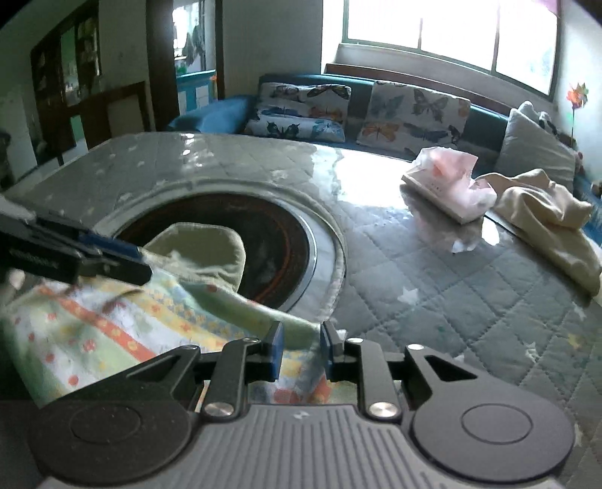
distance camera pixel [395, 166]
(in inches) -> 17.2
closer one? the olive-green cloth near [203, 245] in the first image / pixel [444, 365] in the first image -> pixel [444, 365] in the first image
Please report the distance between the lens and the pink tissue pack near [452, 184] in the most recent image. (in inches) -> 12.1
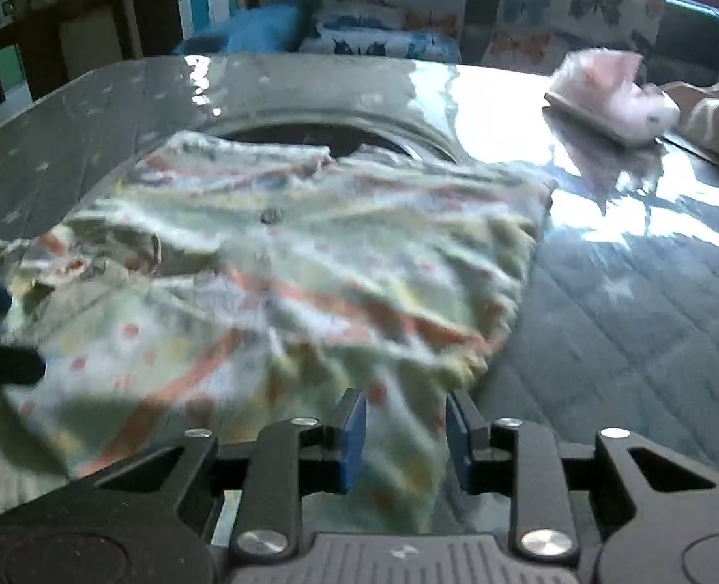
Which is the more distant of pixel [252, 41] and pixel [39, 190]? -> pixel [252, 41]
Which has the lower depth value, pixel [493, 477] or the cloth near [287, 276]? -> pixel [493, 477]
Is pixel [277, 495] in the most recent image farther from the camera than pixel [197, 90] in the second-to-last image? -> No.
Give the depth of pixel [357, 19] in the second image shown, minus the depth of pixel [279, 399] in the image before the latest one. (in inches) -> 59.9
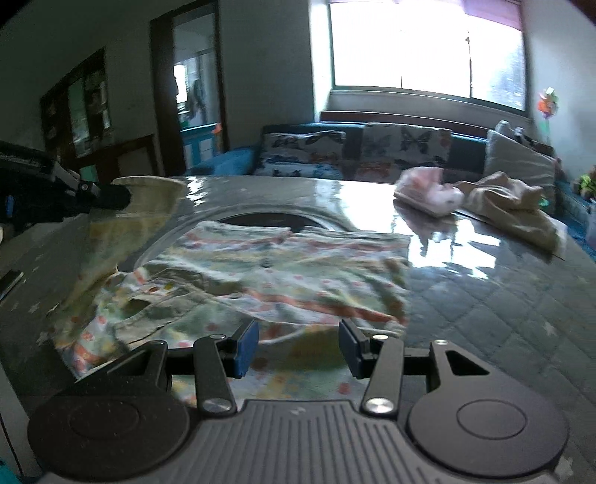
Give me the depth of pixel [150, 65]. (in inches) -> 79.1
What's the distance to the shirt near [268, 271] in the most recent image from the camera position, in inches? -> 12.6
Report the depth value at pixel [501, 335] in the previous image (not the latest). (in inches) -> 8.6
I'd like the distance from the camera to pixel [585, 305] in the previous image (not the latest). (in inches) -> 9.4
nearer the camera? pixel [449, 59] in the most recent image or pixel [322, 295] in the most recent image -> pixel [322, 295] in the most recent image
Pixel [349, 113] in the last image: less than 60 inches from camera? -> No.
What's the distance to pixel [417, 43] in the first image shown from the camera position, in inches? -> 68.6
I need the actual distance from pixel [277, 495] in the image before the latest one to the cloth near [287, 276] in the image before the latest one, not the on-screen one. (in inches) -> 7.9
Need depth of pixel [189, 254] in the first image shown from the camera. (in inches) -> 9.6
